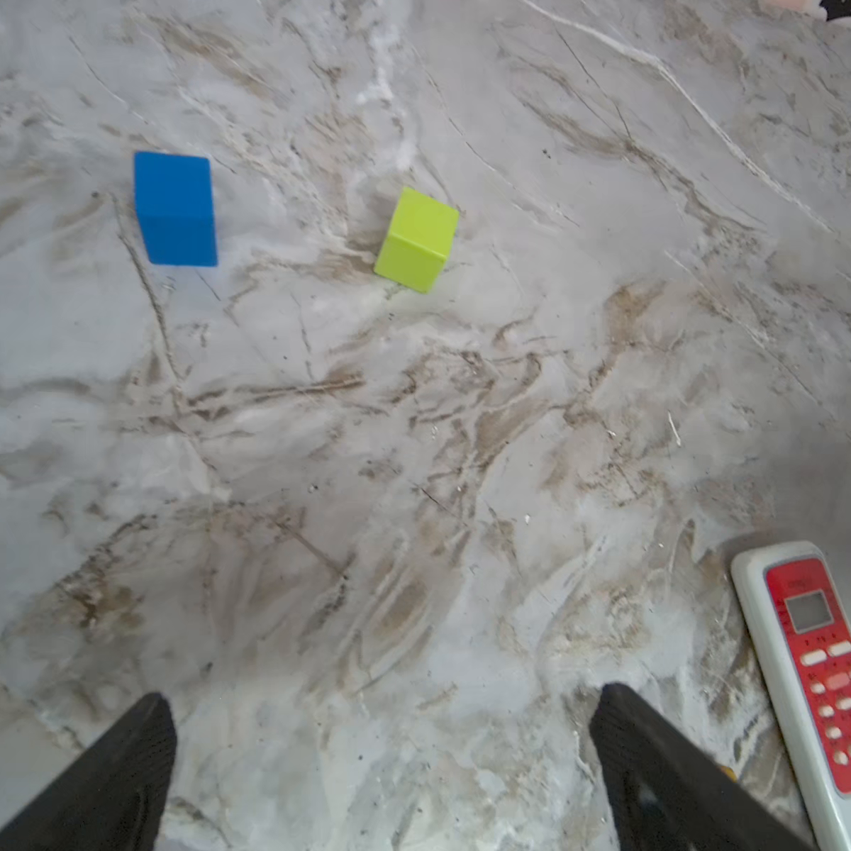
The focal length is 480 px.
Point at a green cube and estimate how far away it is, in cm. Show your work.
Position in the image: (413, 255)
Edge pixels: (388, 230), (449, 253)
Apparent size = √((449 - 388)² + (253 - 230)²) = 65 px
Physical size ≈ 3.0 cm
Distance from the camera = focal length × physical size / apparent size = 480 × 3.0 / 65 = 22.2 cm
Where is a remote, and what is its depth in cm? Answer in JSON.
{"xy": [829, 713], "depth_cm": 22.3}
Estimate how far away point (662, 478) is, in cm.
25.8
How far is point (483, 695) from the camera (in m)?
0.20
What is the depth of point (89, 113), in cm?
23.0
